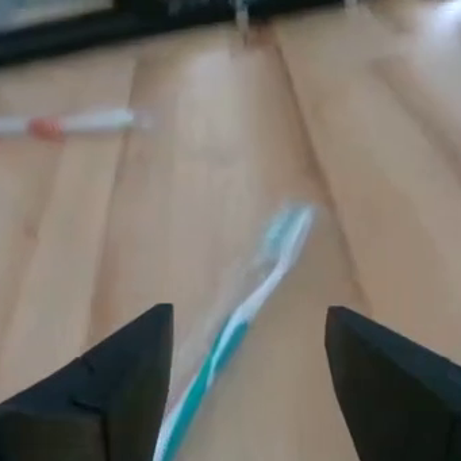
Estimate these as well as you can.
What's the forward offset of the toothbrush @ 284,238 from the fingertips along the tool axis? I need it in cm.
11.8
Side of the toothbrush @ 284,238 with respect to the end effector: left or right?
right
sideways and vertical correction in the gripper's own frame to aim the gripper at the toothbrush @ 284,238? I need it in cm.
right: 2.4 and down: 2.0
